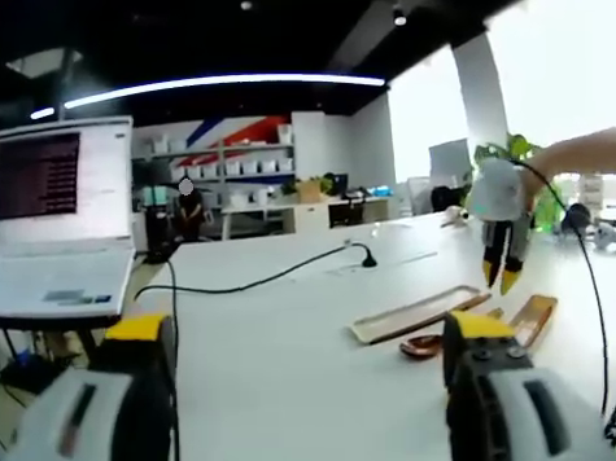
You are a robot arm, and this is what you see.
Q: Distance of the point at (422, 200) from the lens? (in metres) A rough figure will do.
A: 1.8 metres.
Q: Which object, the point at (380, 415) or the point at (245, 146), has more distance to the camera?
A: The point at (245, 146).
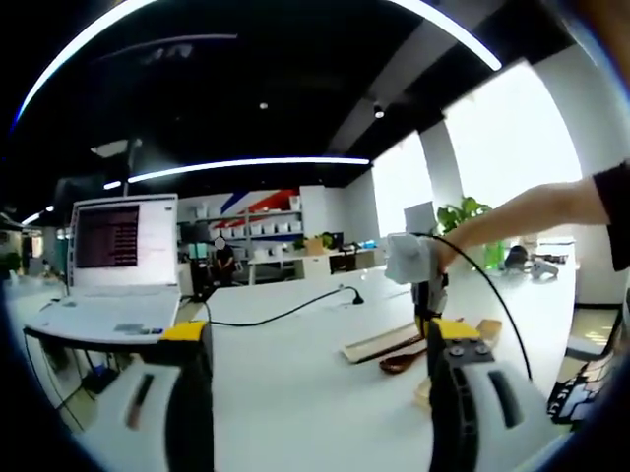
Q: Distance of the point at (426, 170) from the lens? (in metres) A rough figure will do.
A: 2.8 metres.
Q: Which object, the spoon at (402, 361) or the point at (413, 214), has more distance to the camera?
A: The point at (413, 214).
